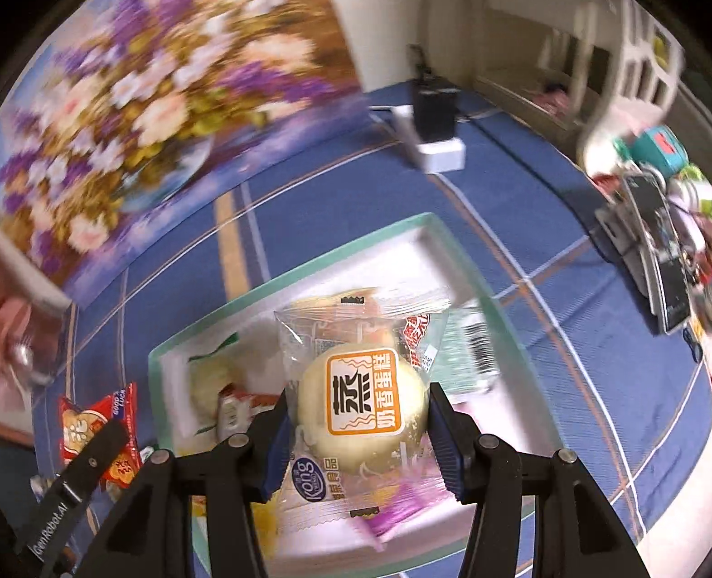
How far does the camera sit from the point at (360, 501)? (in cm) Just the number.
8.3

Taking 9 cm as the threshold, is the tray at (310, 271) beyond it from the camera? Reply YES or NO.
YES.

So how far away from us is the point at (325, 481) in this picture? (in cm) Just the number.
8.3

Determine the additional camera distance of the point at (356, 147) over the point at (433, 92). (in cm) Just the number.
12.0

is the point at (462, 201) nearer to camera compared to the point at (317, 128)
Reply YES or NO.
YES.

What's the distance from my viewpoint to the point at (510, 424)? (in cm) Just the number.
15.9

